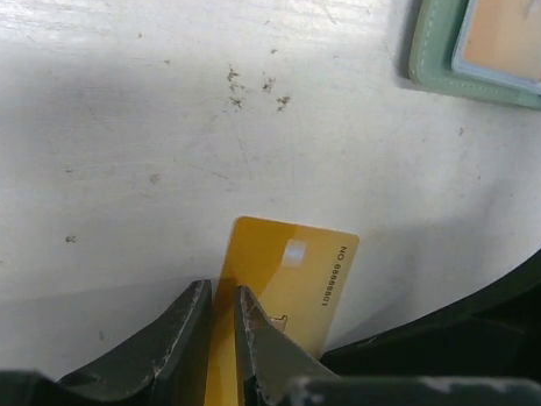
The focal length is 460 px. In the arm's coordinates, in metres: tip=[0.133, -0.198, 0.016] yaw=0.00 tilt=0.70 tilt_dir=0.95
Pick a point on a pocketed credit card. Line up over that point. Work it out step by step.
Pocketed credit card: pixel (293, 265)
Where the gripper would land: (215, 288)
Offset right in the image ≈ 0.031 m
Offset up in the image ≈ 0.004 m
Image right, in the arm's axes = (cos(yaw), sin(yaw)) = (cos(0.00), sin(0.00)) = (1.000, 0.000)
Image up, in the arm's axes = (-sin(yaw), cos(yaw)) = (0.000, 1.000)
Move = offset right × image right + offset up × image up = 0.031 × (1.000, 0.000) + 0.004 × (0.000, 1.000) = (0.031, 0.004) m
New position = tip + move = (0.133, -0.198) + (0.031, 0.004) = (0.164, -0.194) m
Length of the move = √(0.031² + 0.004²) = 0.031 m
Already lined up (within 0.02 m)? 0.031 ≥ 0.02, so no
